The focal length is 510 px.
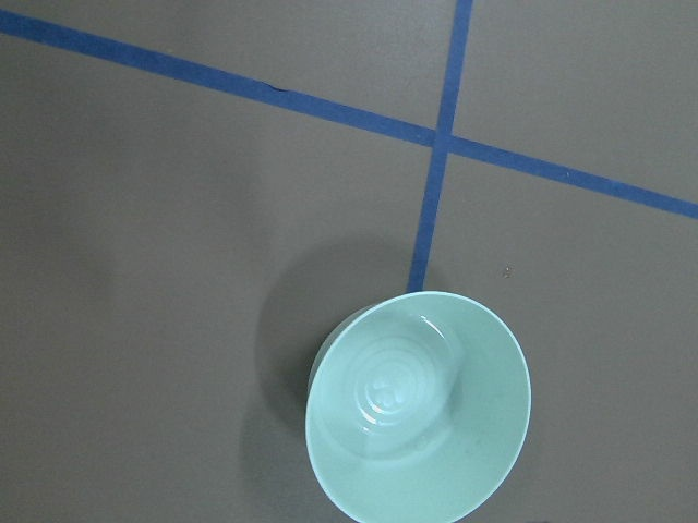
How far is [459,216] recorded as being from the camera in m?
0.29

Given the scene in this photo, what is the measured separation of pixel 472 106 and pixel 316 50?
3.68 inches

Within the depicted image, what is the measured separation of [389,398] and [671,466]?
0.744ft

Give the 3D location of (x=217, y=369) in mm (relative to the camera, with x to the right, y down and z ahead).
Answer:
(-68, 55, 262)

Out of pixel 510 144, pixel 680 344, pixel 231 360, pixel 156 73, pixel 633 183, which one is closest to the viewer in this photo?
pixel 156 73

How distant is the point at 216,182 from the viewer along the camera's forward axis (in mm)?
254

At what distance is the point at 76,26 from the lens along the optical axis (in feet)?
0.76

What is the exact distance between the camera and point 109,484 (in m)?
0.25

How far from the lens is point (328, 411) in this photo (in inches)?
10.59

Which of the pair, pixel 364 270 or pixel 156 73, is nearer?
pixel 156 73

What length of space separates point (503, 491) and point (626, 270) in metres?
0.16

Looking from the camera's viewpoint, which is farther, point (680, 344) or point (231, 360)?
point (680, 344)

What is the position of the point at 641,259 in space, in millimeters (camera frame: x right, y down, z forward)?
(192, -2, 332)

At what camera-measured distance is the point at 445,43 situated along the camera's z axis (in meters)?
0.28

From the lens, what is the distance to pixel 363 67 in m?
0.27

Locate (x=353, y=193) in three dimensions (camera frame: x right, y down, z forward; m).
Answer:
(0.003, -0.038, 0.274)

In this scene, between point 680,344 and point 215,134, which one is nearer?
point 215,134

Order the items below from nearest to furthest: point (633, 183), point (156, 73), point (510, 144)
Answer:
point (156, 73) < point (510, 144) < point (633, 183)

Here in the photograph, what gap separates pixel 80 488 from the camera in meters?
0.25

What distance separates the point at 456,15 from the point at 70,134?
0.21 m

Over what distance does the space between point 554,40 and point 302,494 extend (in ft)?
0.98

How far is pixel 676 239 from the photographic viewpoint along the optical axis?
0.34 meters

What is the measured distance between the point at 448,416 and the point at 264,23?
0.767 feet
